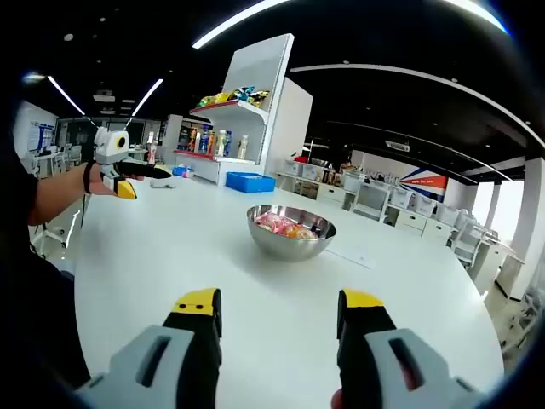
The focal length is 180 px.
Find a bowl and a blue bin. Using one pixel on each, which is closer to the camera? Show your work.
Bowl: at (289, 245), depth ≈ 32.1 cm
Blue bin: at (250, 181), depth ≈ 98.2 cm
Comparison: 32.1 < 98.2
Answer: bowl
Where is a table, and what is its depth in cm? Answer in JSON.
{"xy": [170, 256], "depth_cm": 30.4}
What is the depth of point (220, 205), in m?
0.685
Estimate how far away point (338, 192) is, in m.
2.368
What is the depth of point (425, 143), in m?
4.010
